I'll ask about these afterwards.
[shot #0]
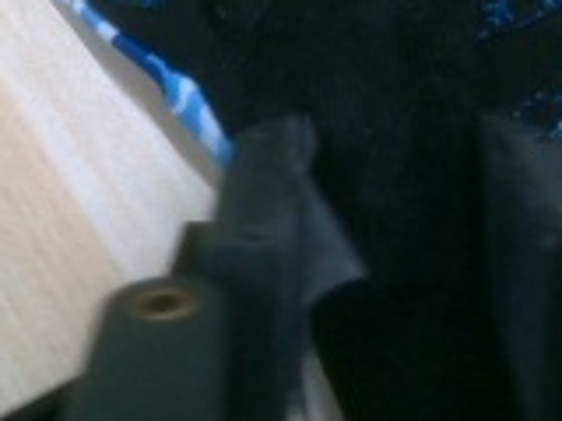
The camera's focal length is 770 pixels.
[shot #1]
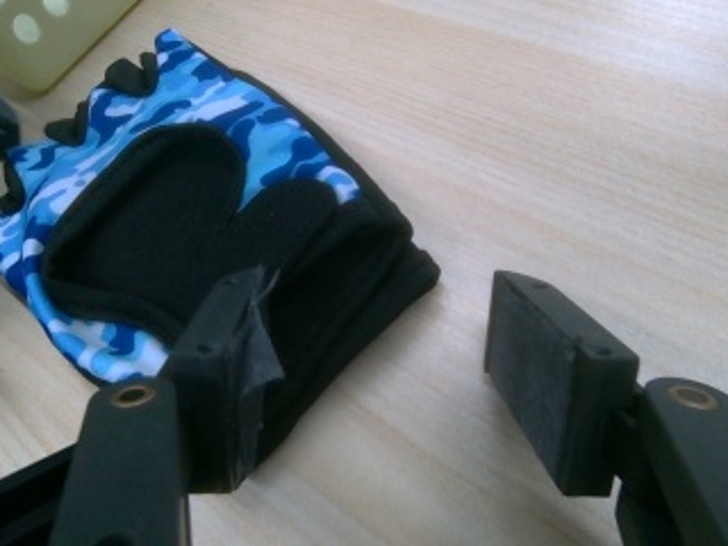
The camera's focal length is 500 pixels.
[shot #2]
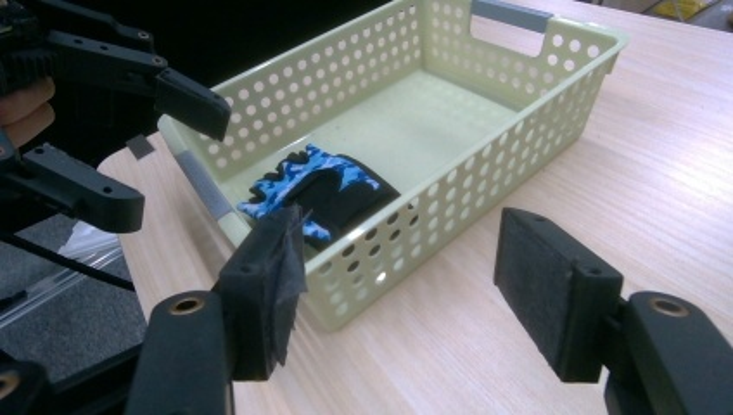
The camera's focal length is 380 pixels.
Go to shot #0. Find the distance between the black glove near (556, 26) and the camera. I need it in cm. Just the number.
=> 10.0
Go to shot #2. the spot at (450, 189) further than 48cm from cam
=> no
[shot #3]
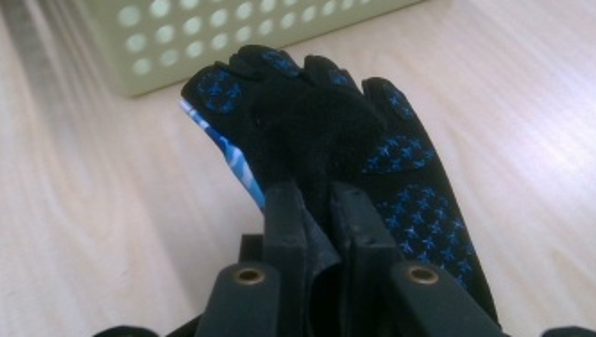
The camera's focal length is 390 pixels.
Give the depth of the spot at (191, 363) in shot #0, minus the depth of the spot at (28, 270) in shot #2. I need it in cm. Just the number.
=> -116.6
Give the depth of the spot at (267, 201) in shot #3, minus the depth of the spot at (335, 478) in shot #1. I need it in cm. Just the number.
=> -2.4
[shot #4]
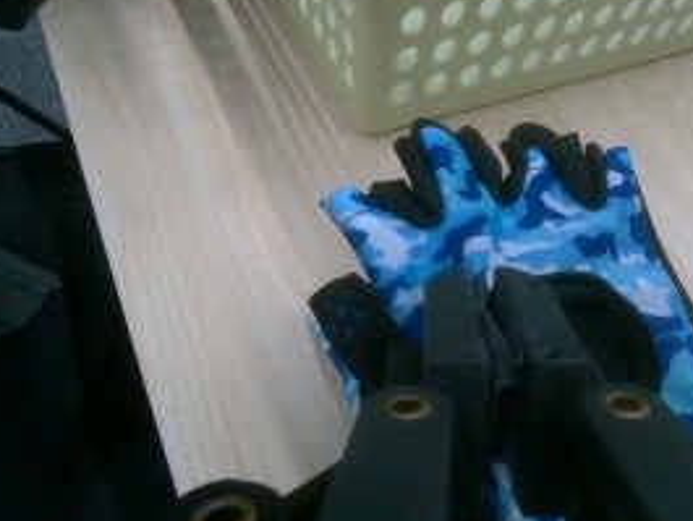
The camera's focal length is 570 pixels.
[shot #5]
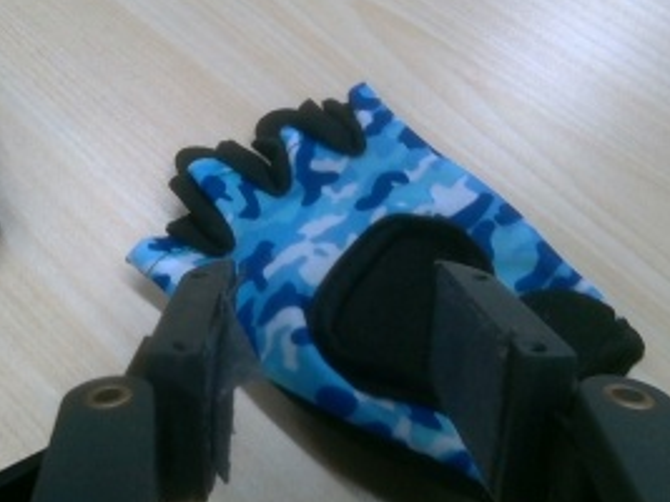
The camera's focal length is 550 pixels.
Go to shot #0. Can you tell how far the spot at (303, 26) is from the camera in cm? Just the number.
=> 9.9
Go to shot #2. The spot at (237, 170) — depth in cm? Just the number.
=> 35.5
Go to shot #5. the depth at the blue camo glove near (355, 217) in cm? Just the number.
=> 14.7
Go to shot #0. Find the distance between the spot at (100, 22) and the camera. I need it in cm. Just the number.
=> 10.6
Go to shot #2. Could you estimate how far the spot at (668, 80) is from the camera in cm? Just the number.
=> 35.0
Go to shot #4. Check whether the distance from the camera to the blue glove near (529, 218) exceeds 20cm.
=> no
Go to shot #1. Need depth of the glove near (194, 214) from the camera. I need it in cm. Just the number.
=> 10.3
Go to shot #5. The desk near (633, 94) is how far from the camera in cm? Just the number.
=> 20.6
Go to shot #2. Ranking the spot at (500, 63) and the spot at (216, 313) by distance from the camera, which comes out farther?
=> spot at (500, 63)
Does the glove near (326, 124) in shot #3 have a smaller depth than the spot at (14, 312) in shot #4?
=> yes
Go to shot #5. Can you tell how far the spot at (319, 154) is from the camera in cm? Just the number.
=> 15.6
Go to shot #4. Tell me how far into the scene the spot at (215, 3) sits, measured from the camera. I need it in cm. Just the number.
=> 26.8
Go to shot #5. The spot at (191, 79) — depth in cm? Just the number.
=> 17.5
